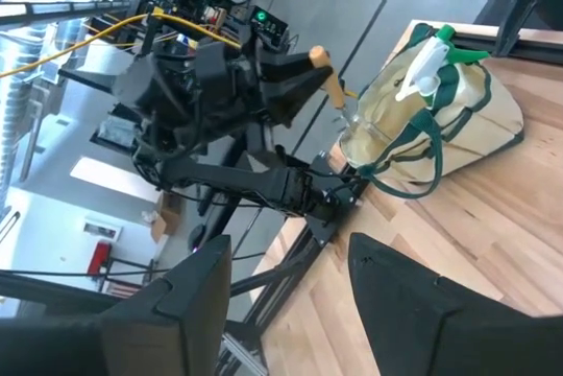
Operator: how far sideways is the green spray bottle located at column 434, row 52 from the tool tip
Round it.
Robot: right: 19 cm
Operator: How much farther forward along the gripper's pointing direction is the green spray bottle located at column 434, row 52 than the fingertips? Round it.
Robot: 31 cm
Operator: Which direction, up or down in its own view, must the hand go to point right at the green spray bottle located at column 434, row 52?
Robot: up
